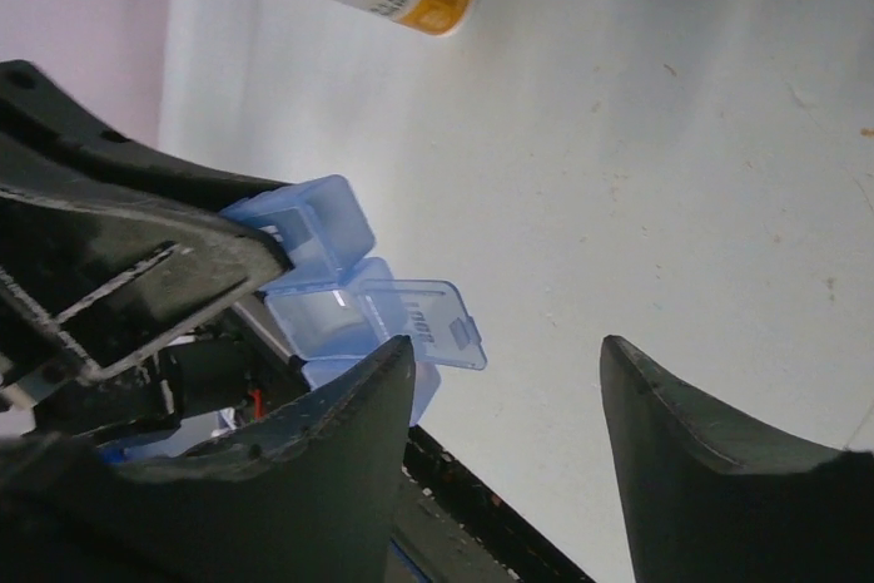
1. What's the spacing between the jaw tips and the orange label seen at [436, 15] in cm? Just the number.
21.1
